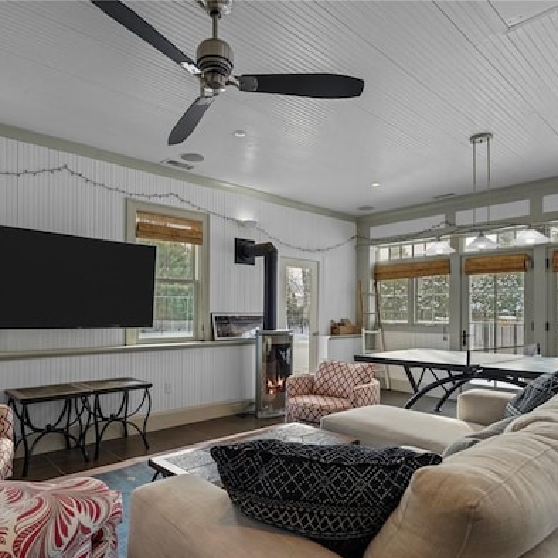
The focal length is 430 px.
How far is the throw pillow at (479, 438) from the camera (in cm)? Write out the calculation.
Edge pixels: (441, 453), (518, 417)
Real size ≈ 29.3 cm
Size in pixels = √((518 - 441)² + (453 - 417)²) = 85 px
Depth = focal length × real size / size in pixels = 430 × 29.3 / 85 = 148.2 cm
